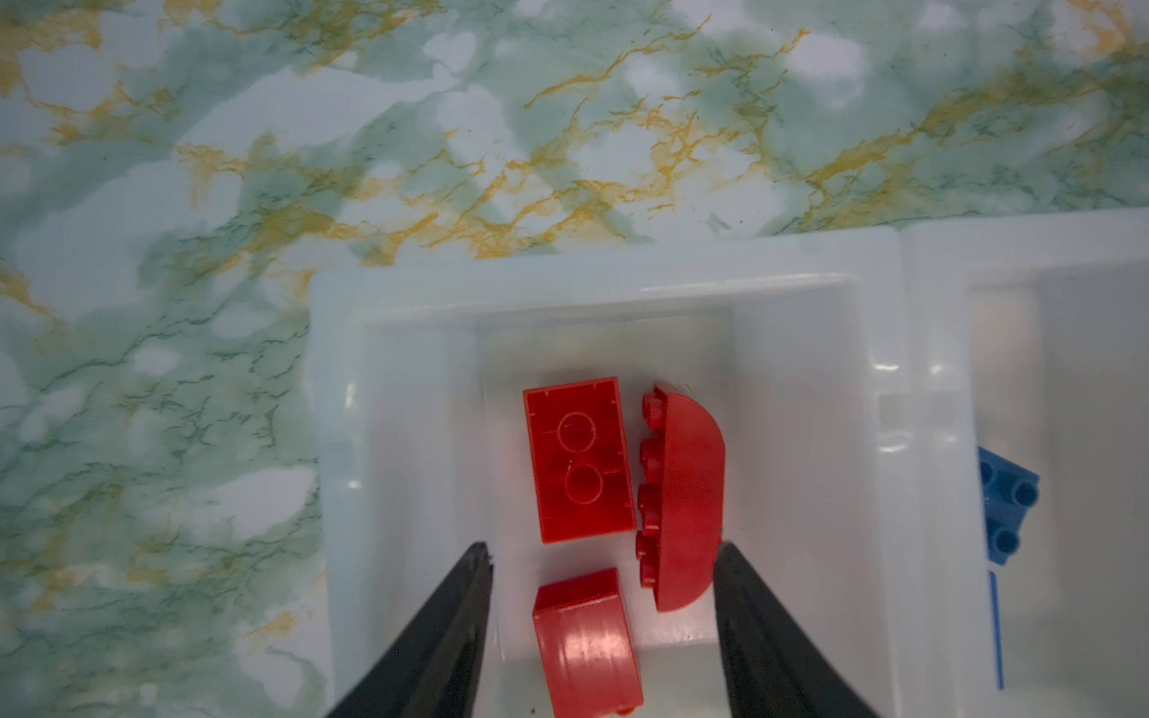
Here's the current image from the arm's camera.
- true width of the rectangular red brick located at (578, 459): 1.3in
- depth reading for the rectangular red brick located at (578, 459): 5.3in
